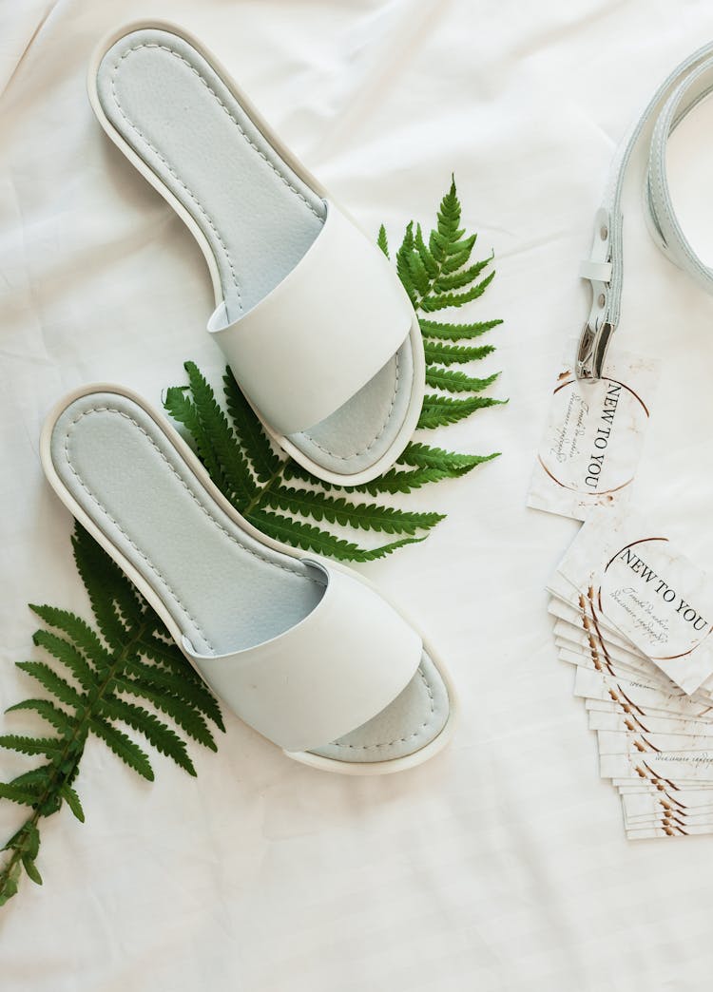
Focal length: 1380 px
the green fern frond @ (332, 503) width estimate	5.7 in.
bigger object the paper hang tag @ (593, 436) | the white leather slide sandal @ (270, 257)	The white leather slide sandal.
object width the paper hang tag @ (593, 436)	1.9 in.
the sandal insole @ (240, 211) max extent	9.5 in.
